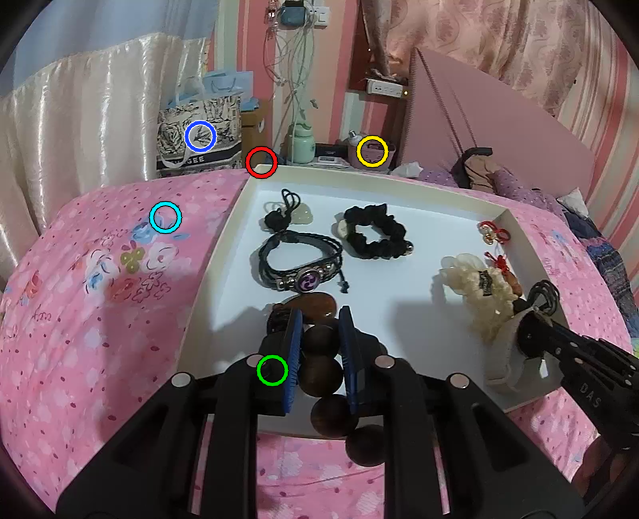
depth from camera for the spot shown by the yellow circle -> 0.902 meters
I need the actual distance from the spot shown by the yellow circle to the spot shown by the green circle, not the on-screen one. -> 0.969 meters
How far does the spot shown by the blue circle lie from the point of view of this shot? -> 0.510 meters
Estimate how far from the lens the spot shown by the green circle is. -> 0.075 meters
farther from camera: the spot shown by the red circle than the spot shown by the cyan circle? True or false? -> true
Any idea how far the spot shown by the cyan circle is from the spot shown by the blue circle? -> 0.421 meters
